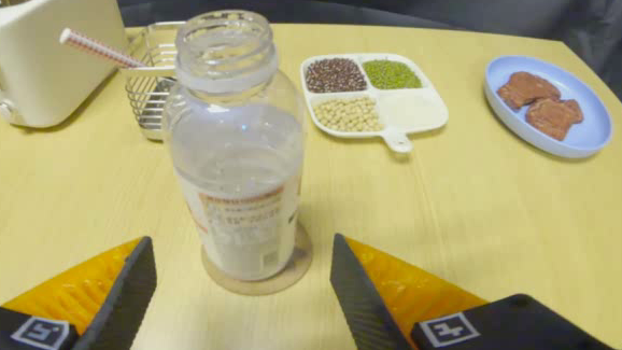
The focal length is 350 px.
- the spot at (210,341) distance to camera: 21.6 cm
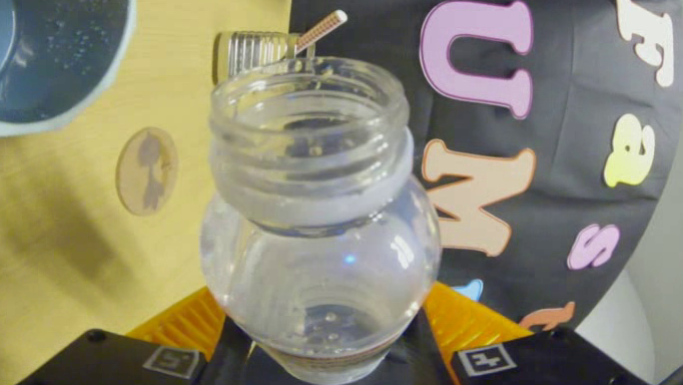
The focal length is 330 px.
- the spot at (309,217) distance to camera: 6.8 cm
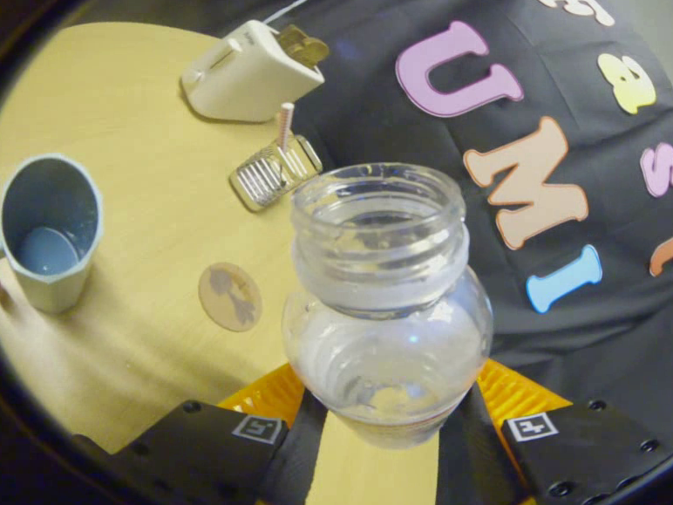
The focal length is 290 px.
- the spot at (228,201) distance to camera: 37.2 cm
